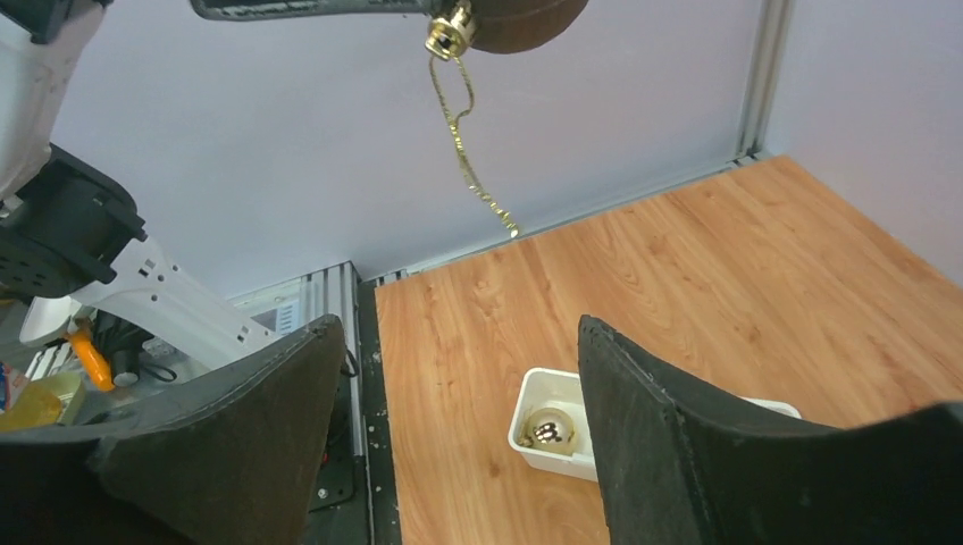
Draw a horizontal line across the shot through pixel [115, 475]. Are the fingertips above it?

yes

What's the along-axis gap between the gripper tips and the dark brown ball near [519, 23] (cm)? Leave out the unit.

3.4

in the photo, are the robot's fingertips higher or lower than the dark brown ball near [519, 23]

lower

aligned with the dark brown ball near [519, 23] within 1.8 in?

no

